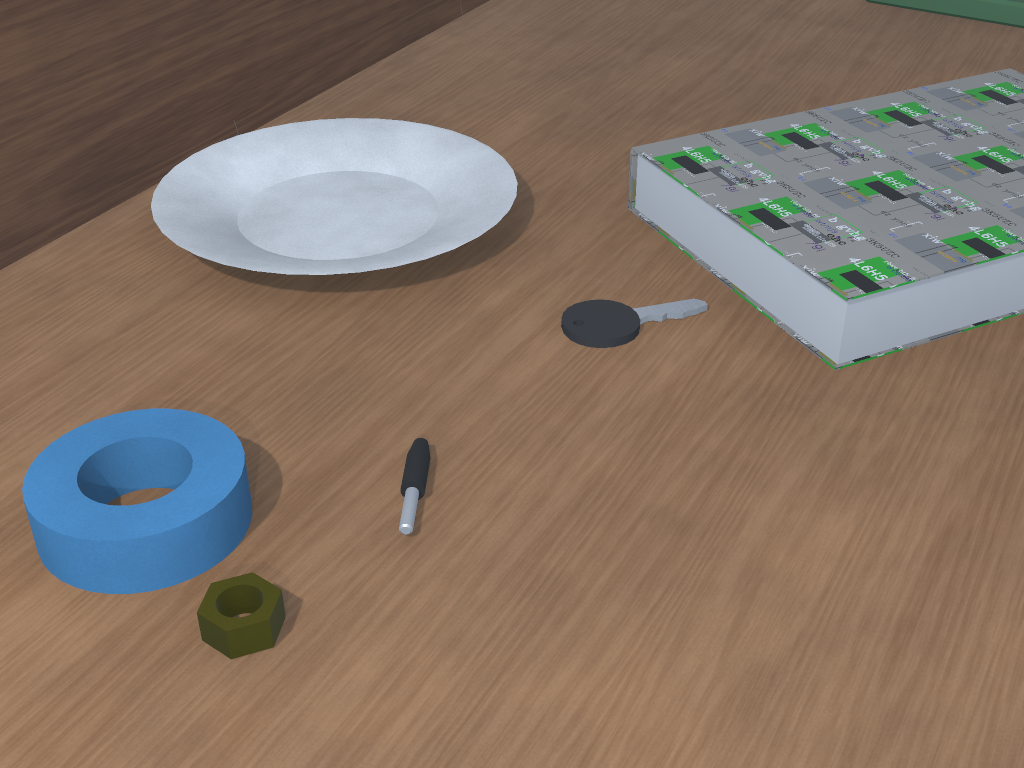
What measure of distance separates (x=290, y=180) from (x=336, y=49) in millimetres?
433

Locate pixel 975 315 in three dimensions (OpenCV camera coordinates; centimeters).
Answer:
(16.6, -2.5, 46.3)

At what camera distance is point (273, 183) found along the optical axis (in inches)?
22.01

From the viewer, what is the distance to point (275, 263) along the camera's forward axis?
0.48 metres

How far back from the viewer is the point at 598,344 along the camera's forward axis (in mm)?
454

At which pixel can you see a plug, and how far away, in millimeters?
[414,482], 380 millimeters

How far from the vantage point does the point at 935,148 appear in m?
0.53

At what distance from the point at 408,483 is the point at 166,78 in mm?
520

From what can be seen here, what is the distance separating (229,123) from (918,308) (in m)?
0.56

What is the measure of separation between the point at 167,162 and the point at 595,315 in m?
0.46

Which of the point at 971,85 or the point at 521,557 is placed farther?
the point at 971,85

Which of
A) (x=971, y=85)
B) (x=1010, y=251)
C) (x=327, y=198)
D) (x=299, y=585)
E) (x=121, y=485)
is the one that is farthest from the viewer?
(x=971, y=85)

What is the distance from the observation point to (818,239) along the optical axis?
0.46 meters

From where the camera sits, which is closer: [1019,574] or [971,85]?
[1019,574]

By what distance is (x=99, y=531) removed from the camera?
0.34 meters

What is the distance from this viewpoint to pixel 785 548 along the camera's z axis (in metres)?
0.36

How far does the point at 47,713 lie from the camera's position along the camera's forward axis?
0.32 meters

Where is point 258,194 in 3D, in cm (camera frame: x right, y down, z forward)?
(-10.8, -8.1, 55.1)
